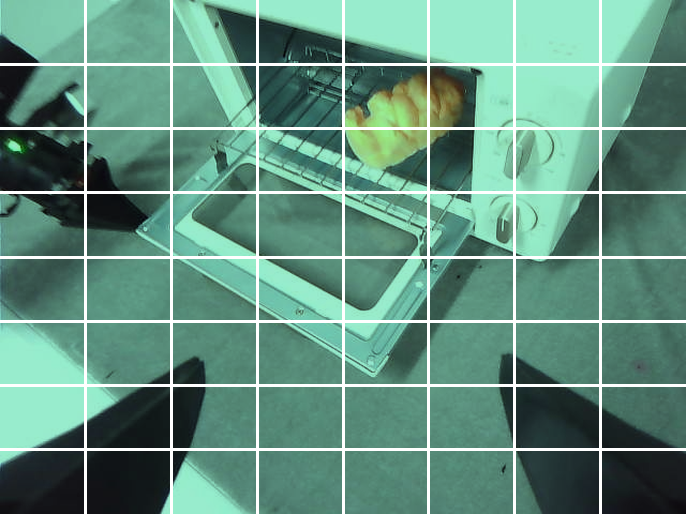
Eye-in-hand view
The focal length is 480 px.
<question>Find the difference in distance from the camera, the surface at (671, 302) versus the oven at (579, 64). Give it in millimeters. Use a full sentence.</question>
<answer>The range offset of the surface at (671, 302) beyond the oven at (579, 64) is 120 mm.</answer>
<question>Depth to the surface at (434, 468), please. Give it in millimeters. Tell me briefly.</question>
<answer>The surface at (434, 468) is at a depth of 358 mm.</answer>
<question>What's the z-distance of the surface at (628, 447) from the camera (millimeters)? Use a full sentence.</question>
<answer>Seen from the camera, the surface at (628, 447) lies at a depth of 79 mm.</answer>
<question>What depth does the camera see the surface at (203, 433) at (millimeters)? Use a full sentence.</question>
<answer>From the viewpoint of this photo, the surface at (203, 433) is 403 mm away.</answer>
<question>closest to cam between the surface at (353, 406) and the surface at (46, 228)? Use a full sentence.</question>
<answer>Of the surface at (353, 406) and the surface at (46, 228), the one in front from the camera's view is the surface at (353, 406).</answer>
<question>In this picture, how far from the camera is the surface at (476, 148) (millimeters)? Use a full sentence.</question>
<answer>The z-distance from the camera to the surface at (476, 148) is 346 mm.</answer>
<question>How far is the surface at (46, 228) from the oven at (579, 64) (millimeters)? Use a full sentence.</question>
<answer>The distance separating the surface at (46, 228) and the oven at (579, 64) is roughly 575 mm.</answer>
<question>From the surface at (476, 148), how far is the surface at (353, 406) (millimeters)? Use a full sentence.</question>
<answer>A string stretched from the surface at (476, 148) to the surface at (353, 406) would measure 224 mm.</answer>
